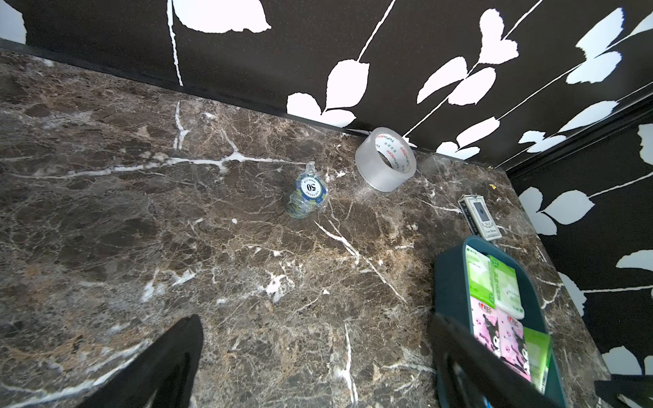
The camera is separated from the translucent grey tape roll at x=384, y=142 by 42.5 centimetres.
